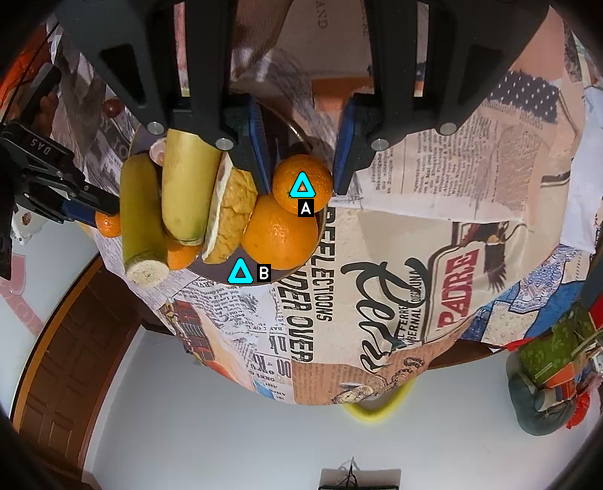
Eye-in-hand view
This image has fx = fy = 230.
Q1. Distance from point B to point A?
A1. 147 mm.

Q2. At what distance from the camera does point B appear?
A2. 235 mm.

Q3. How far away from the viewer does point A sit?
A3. 114 mm.

